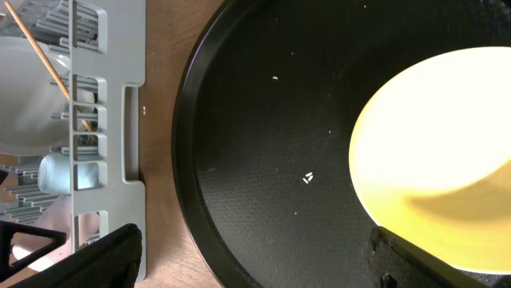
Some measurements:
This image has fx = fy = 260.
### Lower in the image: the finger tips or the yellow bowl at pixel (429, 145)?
The finger tips

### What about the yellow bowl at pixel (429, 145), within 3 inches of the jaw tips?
Nope

